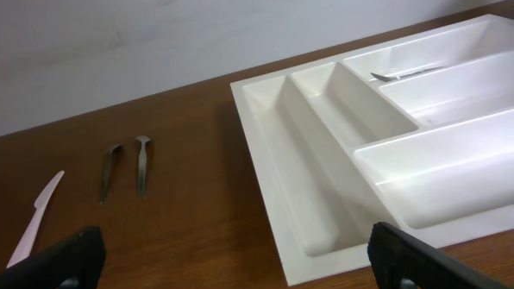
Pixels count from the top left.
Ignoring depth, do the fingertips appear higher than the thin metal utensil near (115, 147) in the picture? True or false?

False.

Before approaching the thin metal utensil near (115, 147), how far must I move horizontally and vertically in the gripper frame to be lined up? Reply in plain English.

You'd move 20.8 cm to the left and 14.8 cm down.

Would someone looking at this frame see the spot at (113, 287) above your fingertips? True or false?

False.

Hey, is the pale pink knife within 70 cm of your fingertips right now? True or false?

True.

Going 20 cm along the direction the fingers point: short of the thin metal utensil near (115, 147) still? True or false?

True.

